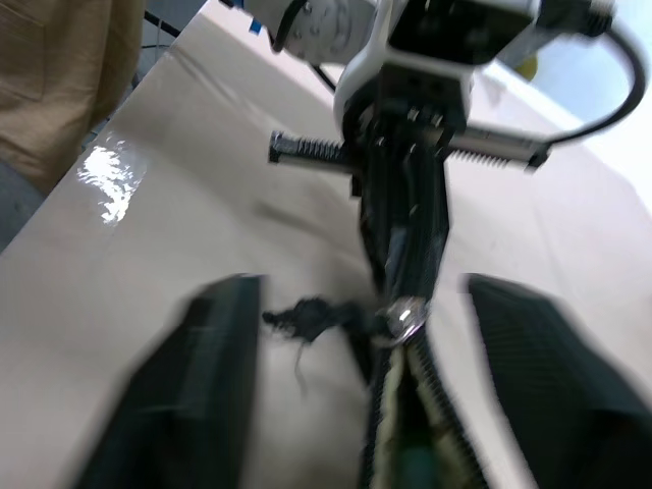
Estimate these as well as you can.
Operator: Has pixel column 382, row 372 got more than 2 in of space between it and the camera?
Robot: Yep
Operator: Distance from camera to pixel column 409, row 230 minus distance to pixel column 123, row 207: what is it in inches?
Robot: -2.5 in
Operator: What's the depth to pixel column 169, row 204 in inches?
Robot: 8.3 in
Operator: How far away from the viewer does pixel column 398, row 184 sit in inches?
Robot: 5.8 in
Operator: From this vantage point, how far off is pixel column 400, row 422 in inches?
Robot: 4.0 in
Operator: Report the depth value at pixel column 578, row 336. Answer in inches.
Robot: 2.8 in
